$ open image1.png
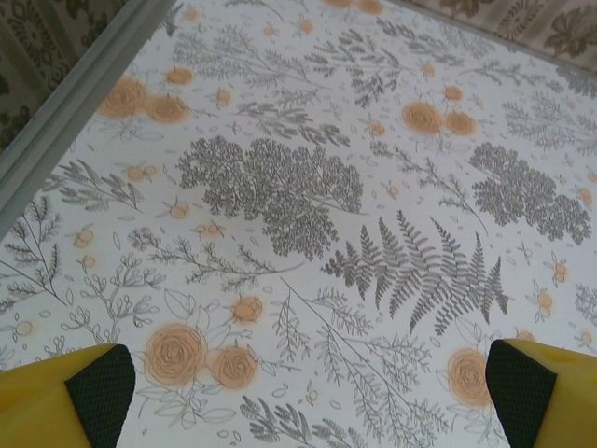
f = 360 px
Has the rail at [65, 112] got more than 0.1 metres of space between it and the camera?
Yep
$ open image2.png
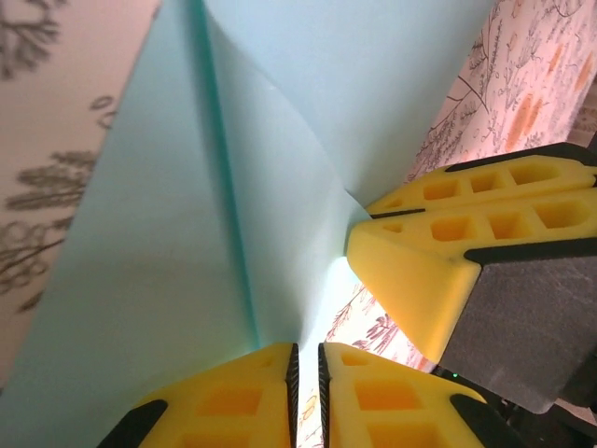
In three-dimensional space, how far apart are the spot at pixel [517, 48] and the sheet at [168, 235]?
~0.187 metres
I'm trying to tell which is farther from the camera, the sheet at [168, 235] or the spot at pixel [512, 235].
The spot at pixel [512, 235]
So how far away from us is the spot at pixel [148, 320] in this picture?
~0.066 metres
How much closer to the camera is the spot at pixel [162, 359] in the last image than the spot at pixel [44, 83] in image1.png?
0.254 metres
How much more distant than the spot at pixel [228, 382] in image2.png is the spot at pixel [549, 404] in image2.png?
~0.026 metres
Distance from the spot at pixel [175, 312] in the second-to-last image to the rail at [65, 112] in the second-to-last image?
~0.202 metres
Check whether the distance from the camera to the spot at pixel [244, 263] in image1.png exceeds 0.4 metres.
Nope
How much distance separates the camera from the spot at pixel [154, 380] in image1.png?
~0.235 metres
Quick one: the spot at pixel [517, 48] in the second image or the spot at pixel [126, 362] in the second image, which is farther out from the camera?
The spot at pixel [517, 48] in the second image
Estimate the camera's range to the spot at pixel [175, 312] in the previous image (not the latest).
~0.254 metres
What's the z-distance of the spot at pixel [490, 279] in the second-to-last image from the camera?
~0.305 metres
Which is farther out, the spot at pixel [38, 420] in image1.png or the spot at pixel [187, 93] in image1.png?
The spot at pixel [187, 93] in image1.png
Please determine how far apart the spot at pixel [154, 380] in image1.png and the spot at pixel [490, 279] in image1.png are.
~0.270 metres
